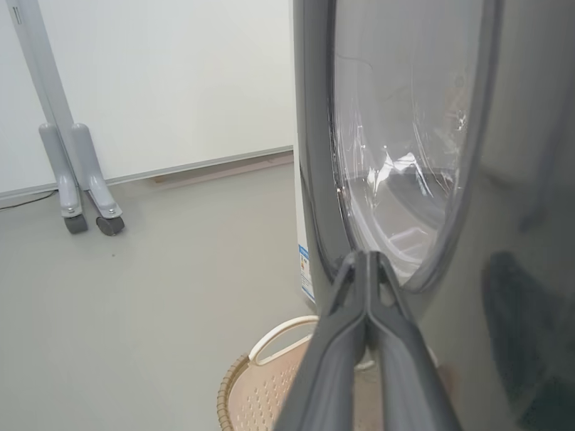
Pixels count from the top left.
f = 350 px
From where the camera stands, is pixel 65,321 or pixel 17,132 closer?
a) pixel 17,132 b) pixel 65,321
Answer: b
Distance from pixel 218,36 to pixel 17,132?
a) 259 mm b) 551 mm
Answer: b
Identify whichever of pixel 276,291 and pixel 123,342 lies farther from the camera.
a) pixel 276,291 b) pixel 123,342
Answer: a
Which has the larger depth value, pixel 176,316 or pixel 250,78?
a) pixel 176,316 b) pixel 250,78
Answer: b
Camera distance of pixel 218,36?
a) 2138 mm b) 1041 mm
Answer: b
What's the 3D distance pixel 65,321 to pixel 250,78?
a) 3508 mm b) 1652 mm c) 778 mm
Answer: c
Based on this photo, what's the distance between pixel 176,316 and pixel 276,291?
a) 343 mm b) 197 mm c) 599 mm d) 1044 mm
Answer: b
